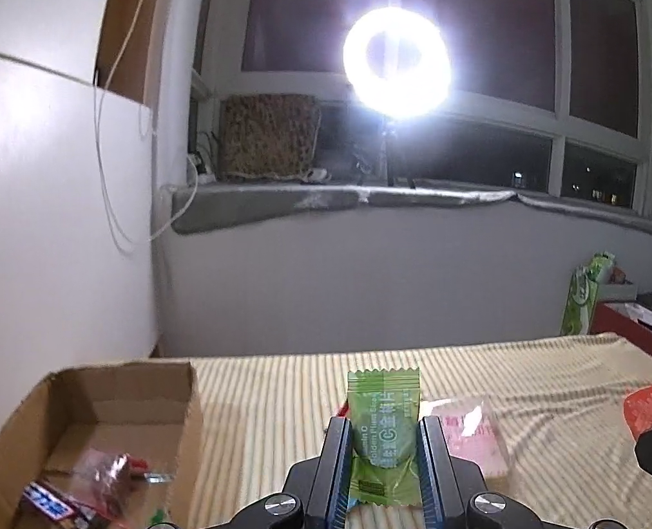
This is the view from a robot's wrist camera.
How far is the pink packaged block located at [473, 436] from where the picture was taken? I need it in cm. 26.1 cm
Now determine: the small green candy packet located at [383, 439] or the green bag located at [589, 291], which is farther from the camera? the green bag
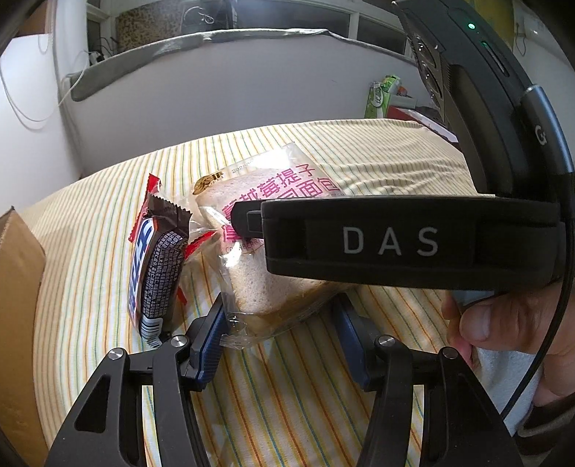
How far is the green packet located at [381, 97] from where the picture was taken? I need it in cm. 69.9 cm
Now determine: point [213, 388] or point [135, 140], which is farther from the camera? point [135, 140]
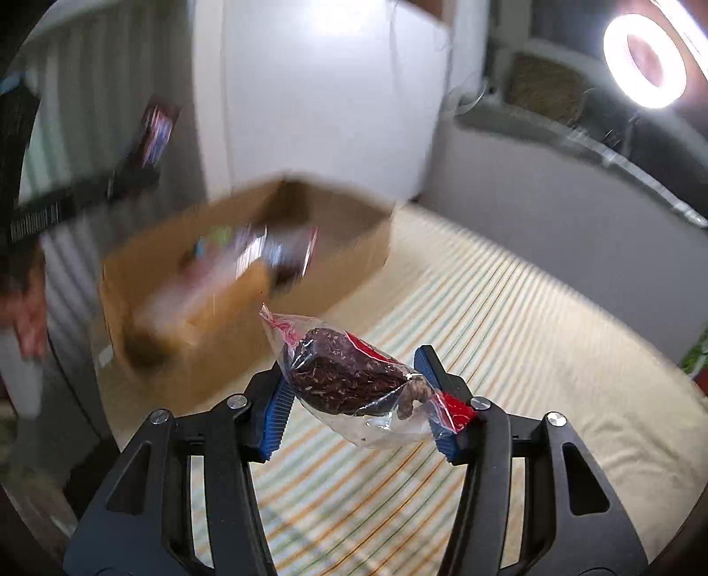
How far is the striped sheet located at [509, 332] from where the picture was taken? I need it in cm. 21.8 cm
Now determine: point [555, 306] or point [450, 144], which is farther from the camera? point [450, 144]
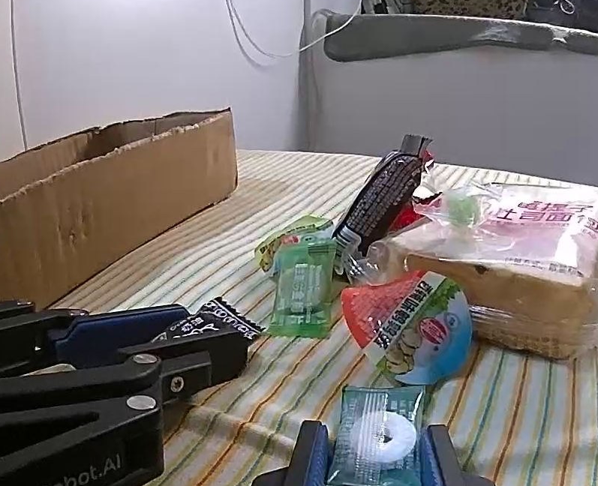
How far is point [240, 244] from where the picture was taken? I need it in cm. 26.1 cm
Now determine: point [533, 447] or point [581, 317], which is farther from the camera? point [581, 317]
